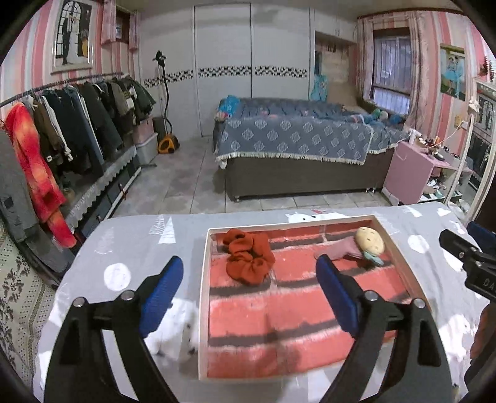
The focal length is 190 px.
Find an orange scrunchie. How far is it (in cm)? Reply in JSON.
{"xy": [250, 260], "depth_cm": 27.7}
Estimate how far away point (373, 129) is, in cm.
137.1
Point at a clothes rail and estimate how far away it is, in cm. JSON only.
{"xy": [119, 73], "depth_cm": 152.5}
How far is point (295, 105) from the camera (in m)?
2.740
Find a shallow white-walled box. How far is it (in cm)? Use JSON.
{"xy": [276, 328], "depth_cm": 21.2}
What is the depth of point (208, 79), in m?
2.685
